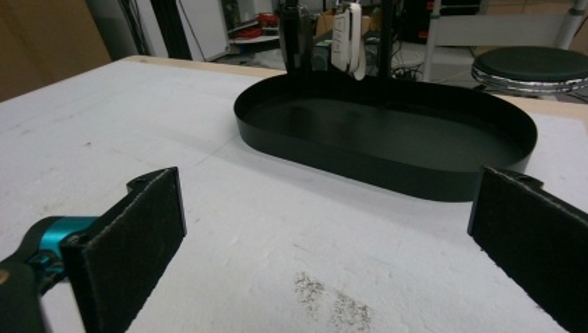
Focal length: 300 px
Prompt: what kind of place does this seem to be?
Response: a cluttered lab or workshop

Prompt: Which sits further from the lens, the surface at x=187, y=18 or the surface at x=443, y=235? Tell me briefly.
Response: It's the surface at x=187, y=18.

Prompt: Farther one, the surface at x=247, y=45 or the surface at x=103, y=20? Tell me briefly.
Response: the surface at x=247, y=45

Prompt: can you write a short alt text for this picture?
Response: an open robot gripper faces an empty black oval tray on a white tabletop.

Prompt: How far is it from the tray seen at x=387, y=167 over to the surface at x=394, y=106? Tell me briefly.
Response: About 14.5 cm.

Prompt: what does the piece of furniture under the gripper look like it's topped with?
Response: a white, slightly scuffed sheet or board

